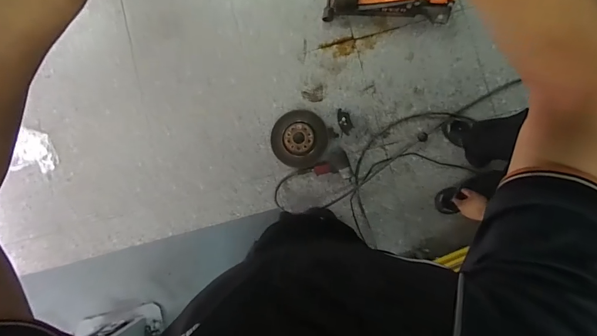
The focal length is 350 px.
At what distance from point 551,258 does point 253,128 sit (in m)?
1.63

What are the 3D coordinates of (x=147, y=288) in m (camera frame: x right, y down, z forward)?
(-0.762, 0.608, 1.786)

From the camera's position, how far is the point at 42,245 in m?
1.77

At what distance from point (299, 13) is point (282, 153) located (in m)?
0.76

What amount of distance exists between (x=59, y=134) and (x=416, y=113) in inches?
73.30

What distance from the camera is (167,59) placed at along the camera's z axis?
6.084ft

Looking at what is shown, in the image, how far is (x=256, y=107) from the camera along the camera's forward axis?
1810mm

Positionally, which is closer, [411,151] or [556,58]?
[556,58]

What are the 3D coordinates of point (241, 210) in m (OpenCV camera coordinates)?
(-0.289, 0.214, 1.806)

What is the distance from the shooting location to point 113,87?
182.5 centimetres

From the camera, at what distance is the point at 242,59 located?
5.969 feet

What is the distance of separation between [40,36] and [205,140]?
1622 mm

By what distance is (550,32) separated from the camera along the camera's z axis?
27.4 centimetres

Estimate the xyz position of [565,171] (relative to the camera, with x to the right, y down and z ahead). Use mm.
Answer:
(196, 3, 260)

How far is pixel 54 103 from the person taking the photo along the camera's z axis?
182.5cm

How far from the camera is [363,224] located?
174.7 centimetres

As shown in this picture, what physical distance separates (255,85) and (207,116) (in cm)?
29.3

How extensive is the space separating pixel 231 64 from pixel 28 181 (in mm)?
1154

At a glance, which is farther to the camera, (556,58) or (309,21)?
(309,21)

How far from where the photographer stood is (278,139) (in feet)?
5.86

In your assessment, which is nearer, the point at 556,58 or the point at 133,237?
the point at 556,58
